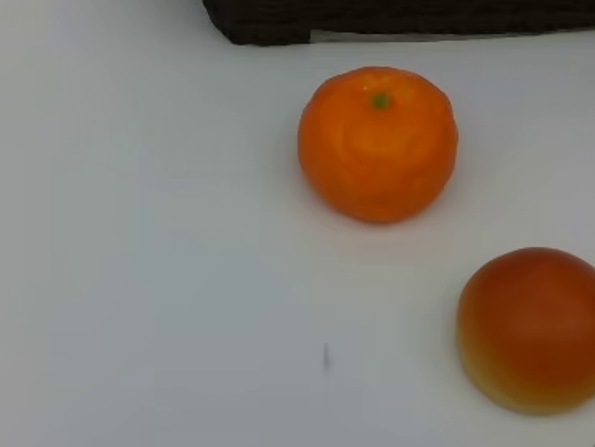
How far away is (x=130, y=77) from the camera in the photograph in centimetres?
48.5

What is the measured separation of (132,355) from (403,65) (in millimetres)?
209

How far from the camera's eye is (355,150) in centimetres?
41.4

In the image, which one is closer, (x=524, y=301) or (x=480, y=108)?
(x=524, y=301)

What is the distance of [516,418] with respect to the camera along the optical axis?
38.1cm

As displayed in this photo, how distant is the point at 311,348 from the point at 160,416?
6.6 centimetres

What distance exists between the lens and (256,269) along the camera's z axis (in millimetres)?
420

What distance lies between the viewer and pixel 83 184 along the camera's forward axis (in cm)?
44.3

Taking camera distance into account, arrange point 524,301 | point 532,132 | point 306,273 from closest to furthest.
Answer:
point 524,301
point 306,273
point 532,132

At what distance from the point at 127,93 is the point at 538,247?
0.691 ft

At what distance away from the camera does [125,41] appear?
1.642 feet

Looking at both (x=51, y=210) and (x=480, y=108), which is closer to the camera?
(x=51, y=210)

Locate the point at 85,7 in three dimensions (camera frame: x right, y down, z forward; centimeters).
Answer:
(-11.1, -11.3, 51.4)

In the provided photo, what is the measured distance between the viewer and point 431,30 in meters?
0.505

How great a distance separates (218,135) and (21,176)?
92 mm

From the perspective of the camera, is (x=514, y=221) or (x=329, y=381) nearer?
(x=329, y=381)

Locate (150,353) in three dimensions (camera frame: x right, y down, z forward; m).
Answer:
(-0.059, 0.052, 0.392)

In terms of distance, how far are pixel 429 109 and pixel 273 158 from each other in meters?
0.078

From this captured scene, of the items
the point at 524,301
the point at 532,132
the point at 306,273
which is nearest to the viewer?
the point at 524,301

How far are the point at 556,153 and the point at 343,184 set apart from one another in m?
0.113

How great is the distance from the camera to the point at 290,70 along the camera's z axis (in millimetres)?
494

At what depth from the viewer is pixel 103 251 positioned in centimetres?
42.1

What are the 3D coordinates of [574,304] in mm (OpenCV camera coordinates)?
(100, 30, 362)
